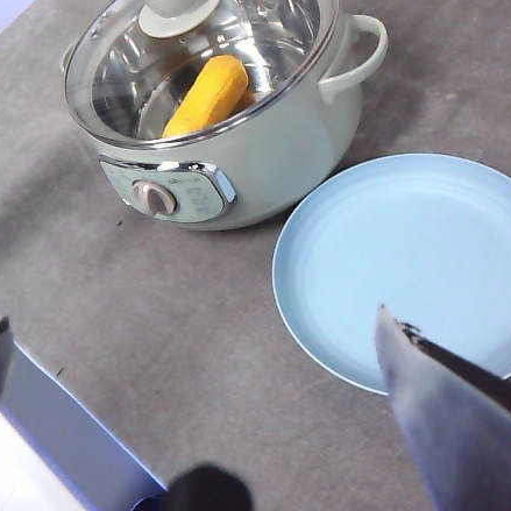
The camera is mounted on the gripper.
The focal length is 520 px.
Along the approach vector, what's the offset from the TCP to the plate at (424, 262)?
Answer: For the fingertips to be even with the plate at (424, 262), the arm must advance 250 mm.
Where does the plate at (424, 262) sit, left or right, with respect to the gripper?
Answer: To line up with the plate at (424, 262), the gripper must shift right.
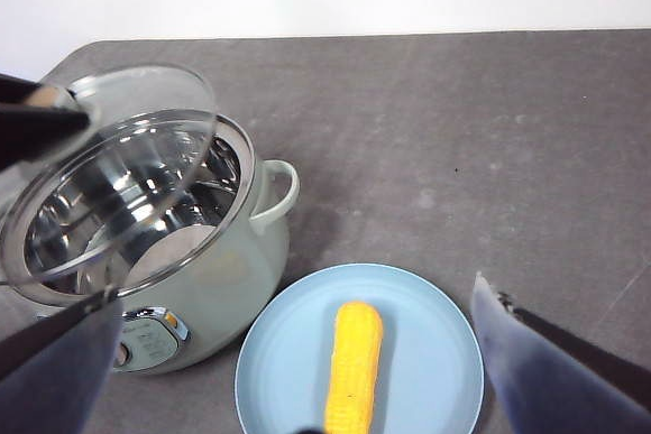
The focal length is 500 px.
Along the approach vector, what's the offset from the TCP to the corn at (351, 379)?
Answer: For the fingertips to be even with the corn at (351, 379), the arm must advance 196 mm.
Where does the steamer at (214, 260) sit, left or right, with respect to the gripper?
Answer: To line up with the steamer at (214, 260), the gripper must shift left.
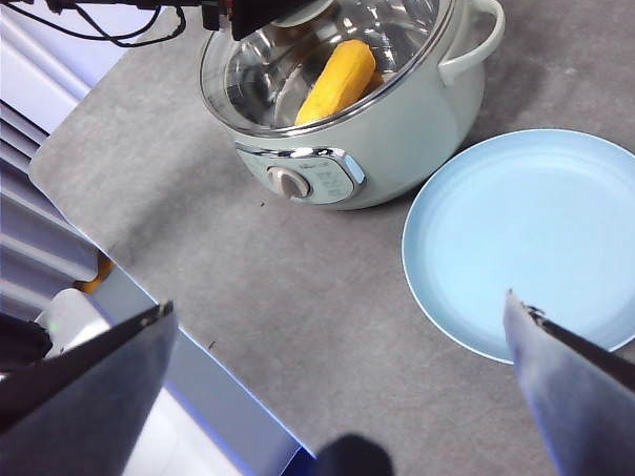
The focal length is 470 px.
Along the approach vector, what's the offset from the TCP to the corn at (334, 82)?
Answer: For the fingertips to be even with the corn at (334, 82), the arm must advance 348 mm.
